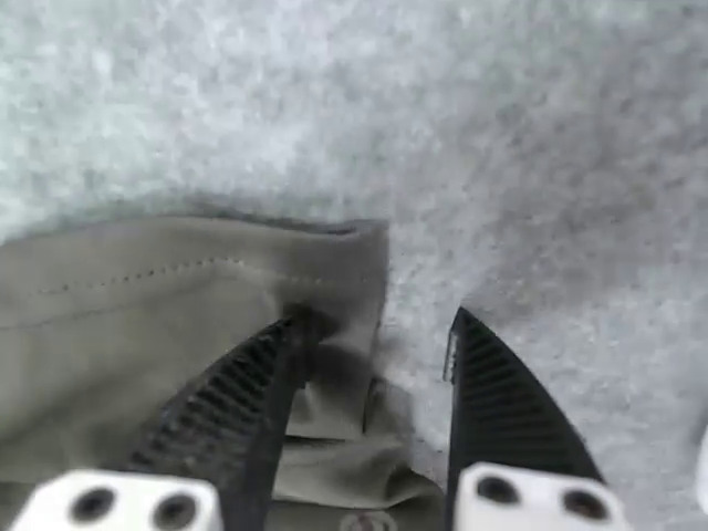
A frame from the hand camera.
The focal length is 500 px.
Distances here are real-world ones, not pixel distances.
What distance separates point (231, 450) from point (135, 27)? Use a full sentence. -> The 3D distance between point (231, 450) and point (135, 27) comes to 74 millimetres.
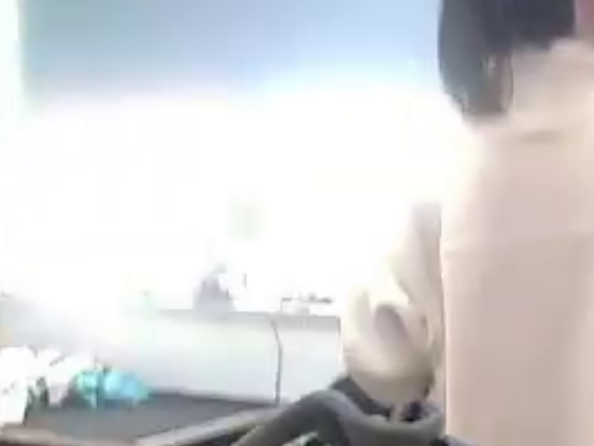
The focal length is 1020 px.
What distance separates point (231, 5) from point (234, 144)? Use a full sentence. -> The 3D distance between point (231, 5) and point (234, 144) comes to 361 millimetres.
